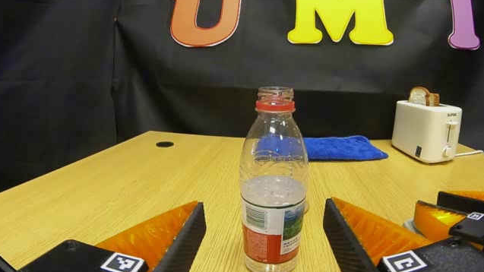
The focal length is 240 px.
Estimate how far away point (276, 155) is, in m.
0.168
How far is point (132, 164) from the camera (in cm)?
47.3
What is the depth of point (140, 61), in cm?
78.5
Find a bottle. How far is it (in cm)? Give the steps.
Location: (275, 154)
Edges: (240, 181), (308, 181)
Apparent size = 308 - 240 = 68 px
True size: about 5.1 cm
Depth = focal length * true size / apparent size = 240 * 5.1 / 68 = 18.0 cm
